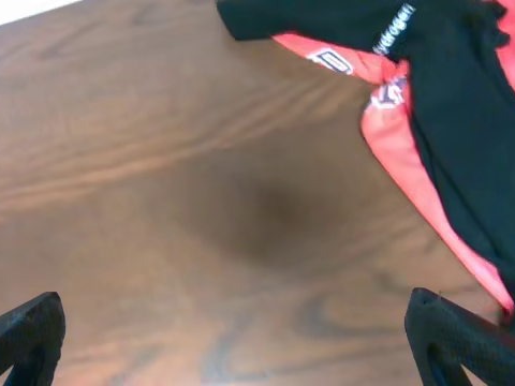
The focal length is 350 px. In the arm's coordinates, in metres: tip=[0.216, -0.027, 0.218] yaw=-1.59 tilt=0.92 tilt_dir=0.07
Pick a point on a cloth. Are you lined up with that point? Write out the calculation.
Cloth: pixel (498, 186)
Going straight down, the gripper lands at: (264, 355)
Gap right in the picture ≈ 0.216 m
Gap up in the picture ≈ 0.136 m
Picture right, in the arm's axes = (cos(yaw), sin(yaw)) = (cos(-1.59), sin(-1.59)) = (-0.019, -1.000)
Picture up, in the arm's axes = (-sin(yaw), cos(yaw)) = (1.000, -0.019)
Move = gap right × picture right + gap up × picture up = 0.216 × (-0.019, -1.000) + 0.136 × (1.000, -0.019) = (0.132, -0.219) m
Target = tip + move = (0.216, -0.027) + (0.132, -0.219) = (0.348, -0.246) m
Distance to move = √(0.132² + (-0.219)²) = 0.256 m
Lined up (within 0.02 m)? 0.256 ≥ 0.02, so no
